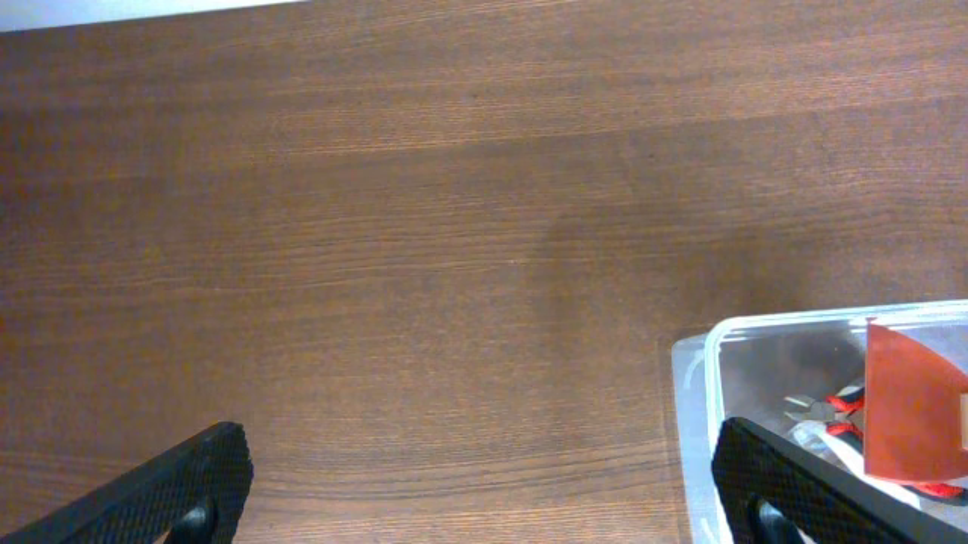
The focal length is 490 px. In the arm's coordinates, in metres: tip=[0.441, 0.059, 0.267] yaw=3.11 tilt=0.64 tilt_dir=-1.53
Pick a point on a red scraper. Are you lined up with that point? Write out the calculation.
Red scraper: pixel (915, 454)
Going straight down, the gripper lands at: (505, 385)
Error right in the picture ≈ 0.250 m
Error up in the picture ≈ -0.037 m
Picture right, in the arm's axes = (cos(yaw), sin(yaw)) = (cos(3.11), sin(3.11)) = (-1.000, 0.032)
Picture up, in the arm's axes = (-sin(yaw), cos(yaw)) = (-0.032, -1.000)
Move = error right × picture right + error up × picture up = 0.250 × (-1.000, 0.032) + (-0.037) × (-0.032, -1.000) = (-0.249, 0.045) m
New position = tip + move = (0.441, 0.059) + (-0.249, 0.045) = (0.192, 0.104) m
Distance to move = √((-0.249)² + 0.045²) = 0.253 m
Lined up (within 0.02 m)? 0.253 ≥ 0.02, so no
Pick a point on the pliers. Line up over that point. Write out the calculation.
Pliers: pixel (828, 410)
Going straight down, the gripper lands at: (505, 385)
Error right in the picture ≈ 0.225 m
Error up in the picture ≈ -0.016 m
Picture right, in the arm's axes = (cos(yaw), sin(yaw)) = (cos(3.11), sin(3.11)) = (-1.000, 0.032)
Picture up, in the arm's axes = (-sin(yaw), cos(yaw)) = (-0.032, -1.000)
Move = error right × picture right + error up × picture up = 0.225 × (-1.000, 0.032) + (-0.016) × (-0.032, -1.000) = (-0.224, 0.023) m
New position = tip + move = (0.441, 0.059) + (-0.224, 0.023) = (0.217, 0.082) m
Distance to move = √((-0.224)² + 0.023²) = 0.225 m
Lined up before moving (within 0.02 m)? 0.225 ≥ 0.02, so no
